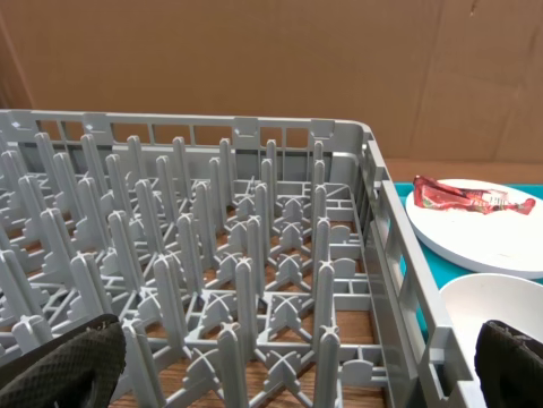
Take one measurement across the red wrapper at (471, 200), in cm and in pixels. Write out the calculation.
True size ~ 13.6 cm
Endpoints: (414, 190), (529, 211)
Size in the image = sqrt((529 - 414)**2 + (211 - 190)**2) = 117 px
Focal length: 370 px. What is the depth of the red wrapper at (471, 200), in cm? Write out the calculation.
Distance = focal length * true size / size in the image = 370 * 13.6 / 117 = 43.0 cm
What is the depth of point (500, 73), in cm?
54.6
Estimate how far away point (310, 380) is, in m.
0.254
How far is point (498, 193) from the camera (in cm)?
46.5
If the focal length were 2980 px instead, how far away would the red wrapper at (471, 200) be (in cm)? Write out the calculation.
Distance = focal length * true size / size in the image = 2980 * 13.6 / 117 = 346.4 cm
